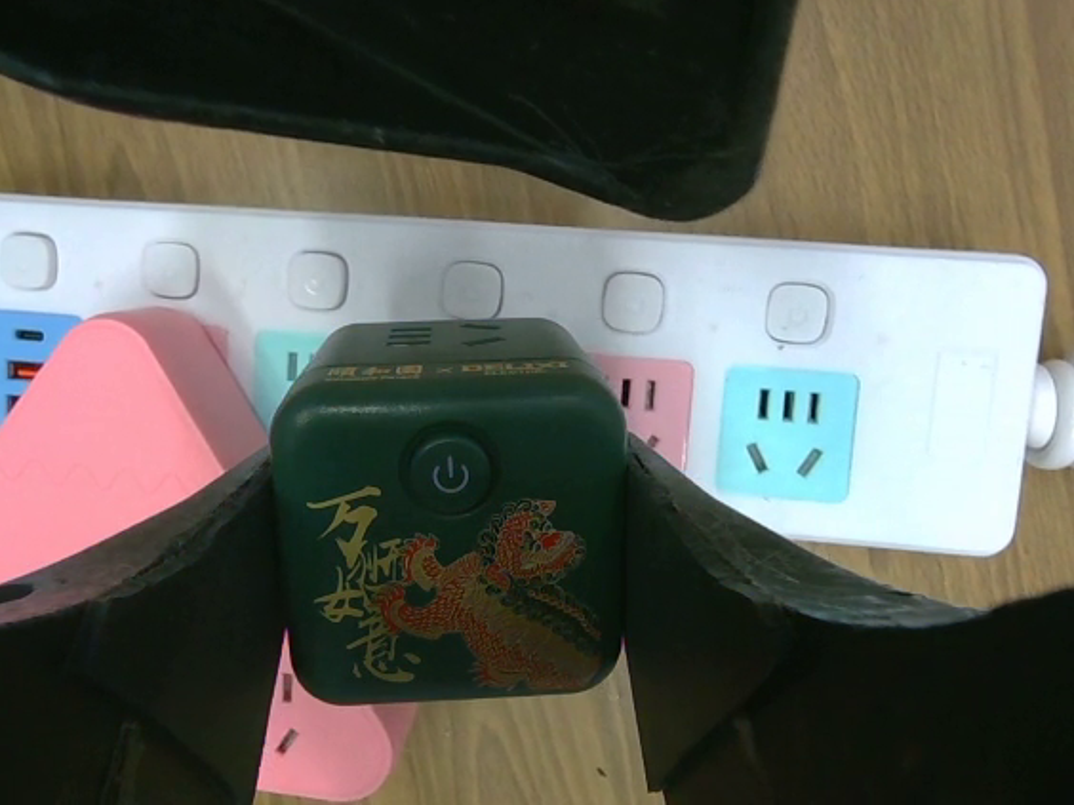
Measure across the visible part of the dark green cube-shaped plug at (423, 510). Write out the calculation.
Real span: about 5.4 cm
Edge pixels: (278, 517), (621, 501)
Apparent span = sqrt((621 - 278)^2 + (517 - 501)^2) = 343 px
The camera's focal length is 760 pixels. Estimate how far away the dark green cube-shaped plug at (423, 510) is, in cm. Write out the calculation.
Depth = focal length * real span / apparent span = 760 * 5.4 / 343 = 12.0 cm
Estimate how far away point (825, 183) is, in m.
0.216
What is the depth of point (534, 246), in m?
0.196
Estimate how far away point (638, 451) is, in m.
0.130
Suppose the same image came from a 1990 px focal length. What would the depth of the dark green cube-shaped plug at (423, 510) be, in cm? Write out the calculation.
Depth = focal length * real span / apparent span = 1990 * 5.4 / 343 = 31.3 cm
